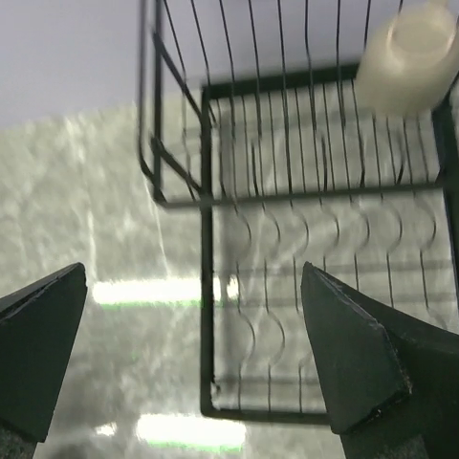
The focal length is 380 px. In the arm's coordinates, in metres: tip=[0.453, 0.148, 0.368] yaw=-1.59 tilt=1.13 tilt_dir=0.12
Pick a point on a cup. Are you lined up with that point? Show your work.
Cup: at (414, 54)
Spot straight below the gripper: (277, 302)
Gap right in the picture: about 0.119 m
Gap up in the picture: about 0.151 m
Picture right, in the arm's axes = (cos(yaw), sin(yaw)) = (cos(-1.59), sin(-1.59)) = (-0.019, -1.000)
Picture up, in the arm's axes = (-sin(yaw), cos(yaw)) = (1.000, -0.019)
Move = gap right * picture right + gap up * picture up = 0.119 * (-0.019, -1.000) + 0.151 * (1.000, -0.019) = (0.149, -0.122) m
New position = tip + move = (0.453, 0.148) + (0.149, -0.122) = (0.602, 0.026) m
Distance to move = sqrt(0.149^2 + (-0.122)^2) = 0.193 m
Lined up (within 0.02 m)? 0.193 >= 0.02, so no
